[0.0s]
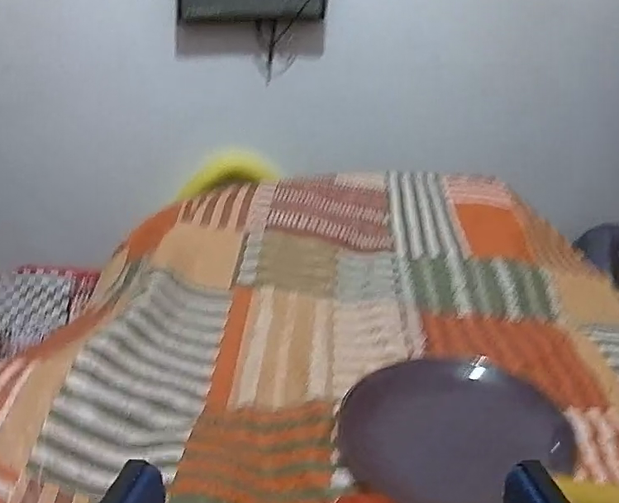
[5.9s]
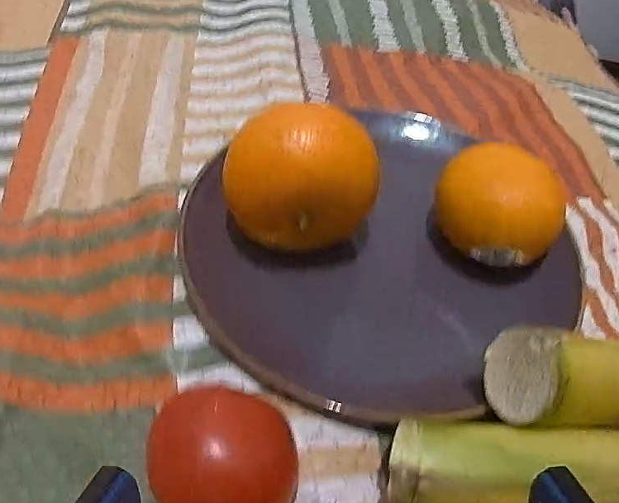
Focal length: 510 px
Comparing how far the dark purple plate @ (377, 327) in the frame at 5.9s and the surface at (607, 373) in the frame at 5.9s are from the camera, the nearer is the surface at (607, 373) in the frame at 5.9s.
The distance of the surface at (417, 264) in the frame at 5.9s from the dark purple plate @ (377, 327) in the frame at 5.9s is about 0.044 m.
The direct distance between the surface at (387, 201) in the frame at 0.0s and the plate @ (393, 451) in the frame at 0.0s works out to 0.507 m.
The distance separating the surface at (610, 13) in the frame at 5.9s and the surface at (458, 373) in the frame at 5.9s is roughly 2.035 m.
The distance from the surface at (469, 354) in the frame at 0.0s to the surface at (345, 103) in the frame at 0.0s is 1.112 m.
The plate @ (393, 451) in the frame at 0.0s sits 0.362 m from the camera.
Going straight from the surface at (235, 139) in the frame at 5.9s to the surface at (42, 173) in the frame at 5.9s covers 0.143 m.
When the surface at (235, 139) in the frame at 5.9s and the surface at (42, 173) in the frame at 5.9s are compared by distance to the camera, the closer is the surface at (235, 139) in the frame at 5.9s.
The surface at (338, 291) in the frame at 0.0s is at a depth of 0.604 m.
